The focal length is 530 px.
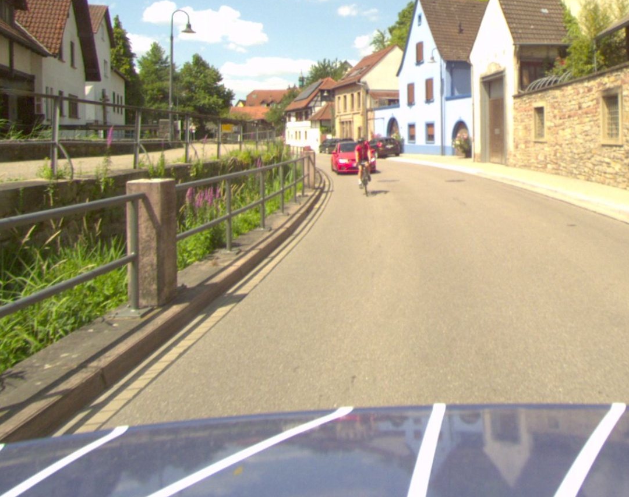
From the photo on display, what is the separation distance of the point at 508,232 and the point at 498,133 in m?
16.3

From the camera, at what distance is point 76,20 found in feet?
97.2

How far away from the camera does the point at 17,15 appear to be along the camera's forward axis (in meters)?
24.2

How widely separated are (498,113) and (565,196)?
12806mm

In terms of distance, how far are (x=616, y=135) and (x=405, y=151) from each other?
29893 mm

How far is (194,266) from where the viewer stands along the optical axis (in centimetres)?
688

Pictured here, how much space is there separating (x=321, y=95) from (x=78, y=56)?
133 ft

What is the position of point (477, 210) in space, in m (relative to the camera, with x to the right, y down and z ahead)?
(3.55, -0.72, 11.05)

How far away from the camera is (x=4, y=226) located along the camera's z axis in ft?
20.5

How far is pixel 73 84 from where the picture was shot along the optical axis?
97.0 feet

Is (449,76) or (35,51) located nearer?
(35,51)

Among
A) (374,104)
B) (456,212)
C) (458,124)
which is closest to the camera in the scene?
(456,212)

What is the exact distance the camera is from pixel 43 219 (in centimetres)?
668

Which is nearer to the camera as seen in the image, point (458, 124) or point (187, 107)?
point (458, 124)

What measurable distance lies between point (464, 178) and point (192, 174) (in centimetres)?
1131

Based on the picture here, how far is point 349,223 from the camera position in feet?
35.3

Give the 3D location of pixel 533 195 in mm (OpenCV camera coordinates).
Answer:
(5701, -1238, 12936)

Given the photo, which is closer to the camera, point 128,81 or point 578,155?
point 578,155

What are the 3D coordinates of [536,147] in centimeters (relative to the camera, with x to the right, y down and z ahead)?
(794, -342, 1751)

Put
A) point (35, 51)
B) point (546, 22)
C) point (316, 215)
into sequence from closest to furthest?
point (316, 215), point (546, 22), point (35, 51)

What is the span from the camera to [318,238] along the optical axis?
9363mm

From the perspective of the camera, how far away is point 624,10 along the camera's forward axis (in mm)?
12634

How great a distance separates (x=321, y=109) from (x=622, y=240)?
208ft
